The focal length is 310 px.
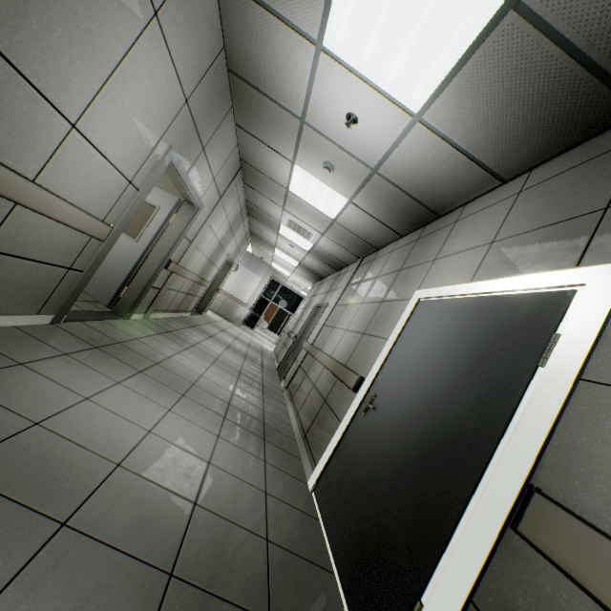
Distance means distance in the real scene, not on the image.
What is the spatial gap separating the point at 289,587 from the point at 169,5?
3.87m

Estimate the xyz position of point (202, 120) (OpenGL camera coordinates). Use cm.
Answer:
(-120, 216, -357)

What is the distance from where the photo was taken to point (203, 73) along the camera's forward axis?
3.07m

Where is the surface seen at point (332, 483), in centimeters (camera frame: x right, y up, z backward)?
(23, -149, -255)

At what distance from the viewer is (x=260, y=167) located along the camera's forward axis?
526 centimetres

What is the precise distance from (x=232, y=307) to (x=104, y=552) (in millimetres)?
13703

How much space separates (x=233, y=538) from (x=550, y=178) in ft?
10.4

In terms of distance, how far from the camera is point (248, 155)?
5.06 metres

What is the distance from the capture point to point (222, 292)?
14.6m

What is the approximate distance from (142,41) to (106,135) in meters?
0.71

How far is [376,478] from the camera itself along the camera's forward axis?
2074mm

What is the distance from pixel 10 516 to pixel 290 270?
11.8 metres

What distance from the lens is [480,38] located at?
1.88 meters

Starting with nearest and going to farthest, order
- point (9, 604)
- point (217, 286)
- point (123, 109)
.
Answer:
point (9, 604) < point (123, 109) < point (217, 286)

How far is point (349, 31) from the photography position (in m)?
2.26

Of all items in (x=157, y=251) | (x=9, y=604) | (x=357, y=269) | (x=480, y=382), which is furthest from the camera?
(x=357, y=269)

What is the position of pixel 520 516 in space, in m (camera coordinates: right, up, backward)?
(0.80, -0.79, -1.14)

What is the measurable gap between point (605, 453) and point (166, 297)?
6.31 m

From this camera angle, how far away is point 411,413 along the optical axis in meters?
2.12

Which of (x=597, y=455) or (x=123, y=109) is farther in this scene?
(x=123, y=109)

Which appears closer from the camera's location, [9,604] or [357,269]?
[9,604]

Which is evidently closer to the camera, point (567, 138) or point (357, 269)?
point (567, 138)

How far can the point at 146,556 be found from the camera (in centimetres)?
135
